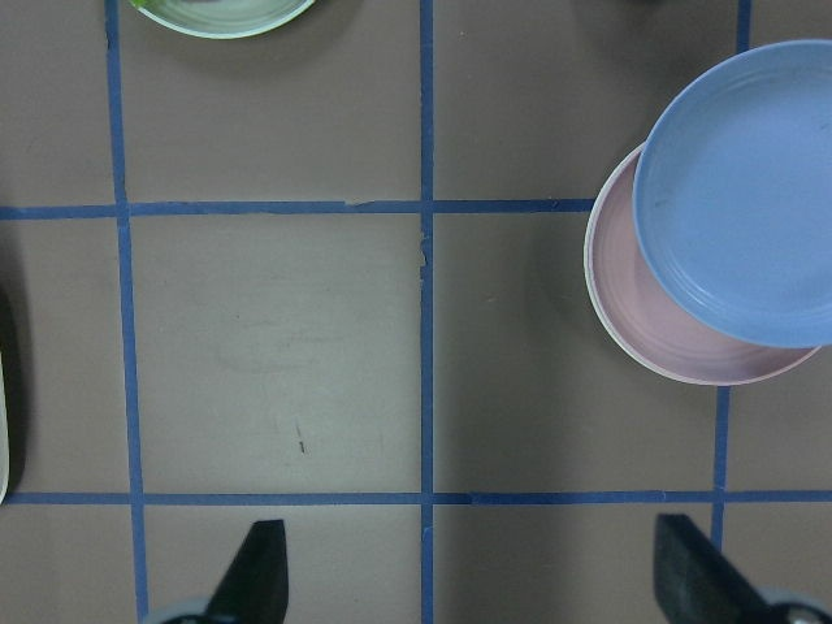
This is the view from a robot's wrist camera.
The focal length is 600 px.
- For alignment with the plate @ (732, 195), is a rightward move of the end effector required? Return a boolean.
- True
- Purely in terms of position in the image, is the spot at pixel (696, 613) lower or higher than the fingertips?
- Lower
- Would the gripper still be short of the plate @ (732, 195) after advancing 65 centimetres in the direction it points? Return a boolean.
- False
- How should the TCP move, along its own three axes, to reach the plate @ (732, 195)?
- Right 21.6 centimetres; up 11.2 centimetres; forward 29.9 centimetres
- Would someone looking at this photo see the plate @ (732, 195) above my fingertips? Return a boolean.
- True
